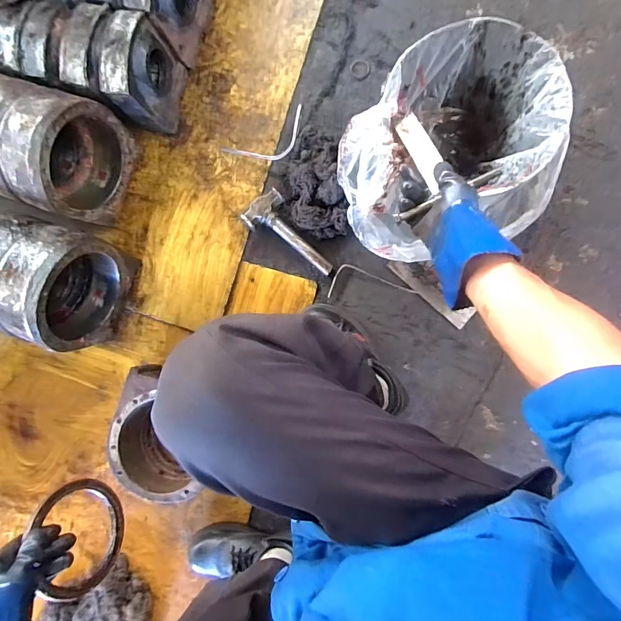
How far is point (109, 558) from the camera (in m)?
0.582
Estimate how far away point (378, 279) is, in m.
0.828
